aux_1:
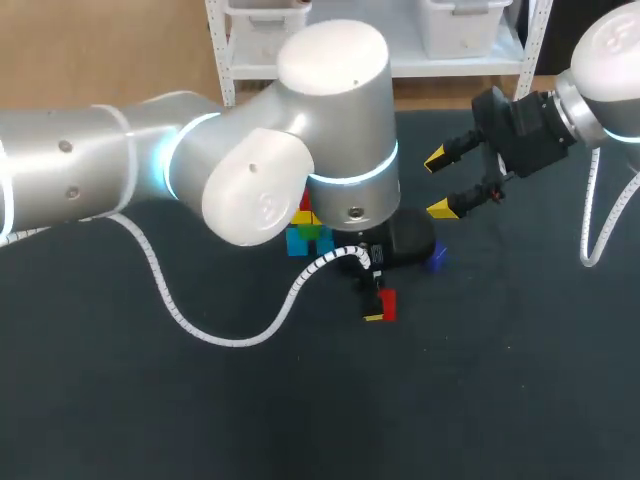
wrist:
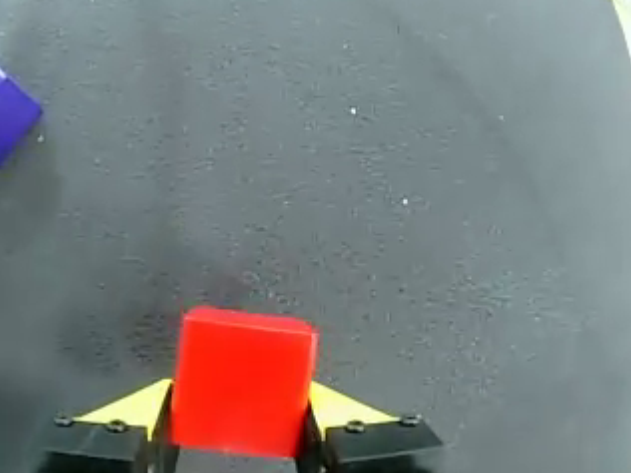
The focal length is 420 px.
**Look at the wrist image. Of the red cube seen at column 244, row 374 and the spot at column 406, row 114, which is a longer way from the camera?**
The spot at column 406, row 114

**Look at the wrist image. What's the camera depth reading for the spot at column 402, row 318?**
13.9 centimeters

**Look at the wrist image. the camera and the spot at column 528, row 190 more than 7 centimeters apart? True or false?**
True

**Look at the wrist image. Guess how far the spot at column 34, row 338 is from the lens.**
11.4 centimeters

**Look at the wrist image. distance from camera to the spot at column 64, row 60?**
12.5 centimeters

